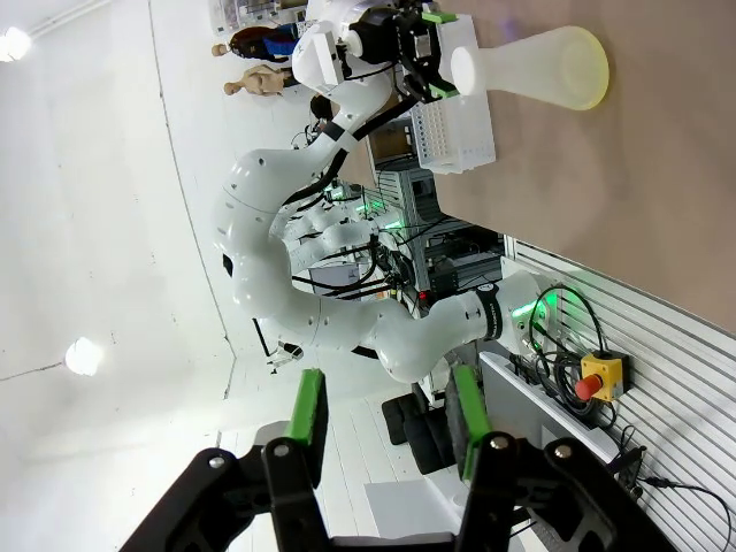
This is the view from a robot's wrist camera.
From where this photo was taken, how far away is the point at x=469, y=55 in metres? Return JSON. Answer: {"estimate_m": 0.36}
The point at x=359, y=437 or the point at x=627, y=33: which one is nearer the camera? Return JSON. Answer: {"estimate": "point at x=627, y=33"}
The point at x=242, y=223 — depth in metres? Return JSON. Answer: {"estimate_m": 0.63}
How far away does the point at x=107, y=480 sit from the point where this was shot in metres? Return JSON. Answer: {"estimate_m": 2.91}
